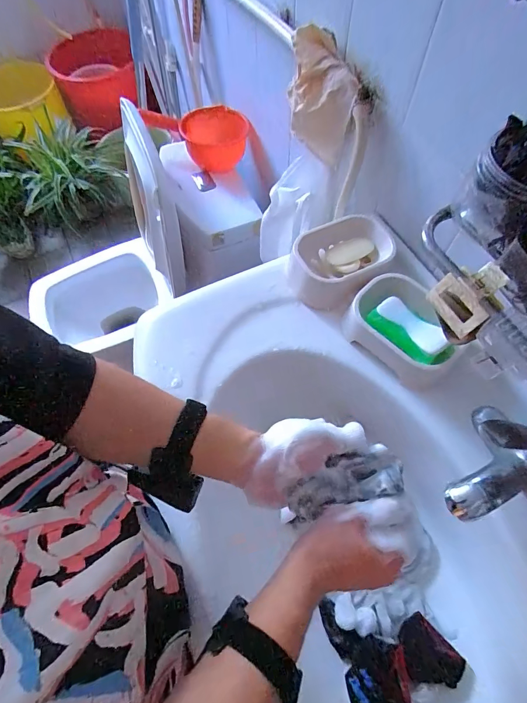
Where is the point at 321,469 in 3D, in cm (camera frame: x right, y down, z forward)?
(5.6, 11.3, 34.3)

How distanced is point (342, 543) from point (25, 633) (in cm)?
23.3

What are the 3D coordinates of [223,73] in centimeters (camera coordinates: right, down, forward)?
(-12.3, -85.5, 110.6)

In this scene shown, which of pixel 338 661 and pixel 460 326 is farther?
pixel 338 661

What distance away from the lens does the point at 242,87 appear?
1137 mm

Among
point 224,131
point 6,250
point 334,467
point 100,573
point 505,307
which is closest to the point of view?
point 100,573

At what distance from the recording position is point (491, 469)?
378 mm

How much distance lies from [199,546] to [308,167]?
596 mm

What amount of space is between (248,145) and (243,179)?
133 millimetres

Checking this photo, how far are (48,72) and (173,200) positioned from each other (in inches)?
46.37

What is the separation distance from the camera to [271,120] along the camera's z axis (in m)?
1.243

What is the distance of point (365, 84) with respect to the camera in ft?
1.663

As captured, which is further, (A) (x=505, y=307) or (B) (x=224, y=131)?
(B) (x=224, y=131)

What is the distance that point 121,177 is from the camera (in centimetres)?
160.1

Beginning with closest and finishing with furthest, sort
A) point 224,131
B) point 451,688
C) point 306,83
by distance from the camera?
point 451,688
point 306,83
point 224,131

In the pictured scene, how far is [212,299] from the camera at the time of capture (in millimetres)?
544

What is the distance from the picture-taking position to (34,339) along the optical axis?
0.283 meters

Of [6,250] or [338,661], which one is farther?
[6,250]

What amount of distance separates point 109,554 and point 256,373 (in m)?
0.326

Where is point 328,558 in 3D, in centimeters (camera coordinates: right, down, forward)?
(5.7, 17.9, 31.0)

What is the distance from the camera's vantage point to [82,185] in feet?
5.348

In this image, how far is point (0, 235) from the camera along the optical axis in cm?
150.1

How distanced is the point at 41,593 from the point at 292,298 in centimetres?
44.3
